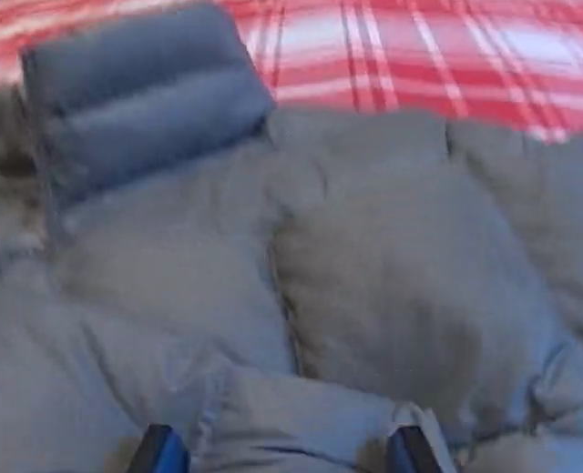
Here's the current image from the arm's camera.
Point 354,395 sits 11.9 cm from the camera.
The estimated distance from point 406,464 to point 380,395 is 2.6 cm.
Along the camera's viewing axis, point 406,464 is 9.3 cm out.
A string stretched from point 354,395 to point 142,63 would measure 15.6 cm.
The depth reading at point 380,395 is 11.9 cm.
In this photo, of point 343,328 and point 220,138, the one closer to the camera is point 343,328.
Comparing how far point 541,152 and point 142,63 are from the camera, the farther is point 142,63.
